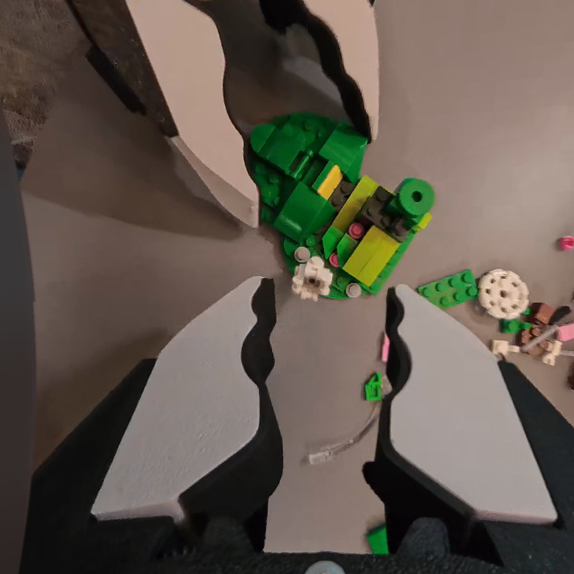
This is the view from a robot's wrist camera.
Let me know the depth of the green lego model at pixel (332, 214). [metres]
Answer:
0.200 metres
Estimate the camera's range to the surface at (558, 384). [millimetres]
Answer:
206 millimetres
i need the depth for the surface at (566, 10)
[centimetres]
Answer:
21.8 centimetres
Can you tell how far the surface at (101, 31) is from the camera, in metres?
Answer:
0.132 metres
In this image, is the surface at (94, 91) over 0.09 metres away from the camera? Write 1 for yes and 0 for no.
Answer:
1
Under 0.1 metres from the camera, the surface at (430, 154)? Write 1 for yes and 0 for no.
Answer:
0
